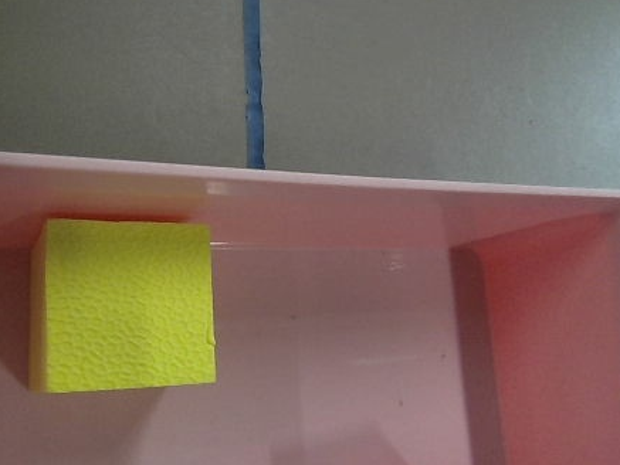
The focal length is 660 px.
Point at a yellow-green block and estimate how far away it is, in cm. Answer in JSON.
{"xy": [121, 289], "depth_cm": 24.2}
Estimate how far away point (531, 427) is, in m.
0.37
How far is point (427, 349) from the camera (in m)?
0.37
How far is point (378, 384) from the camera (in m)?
0.35
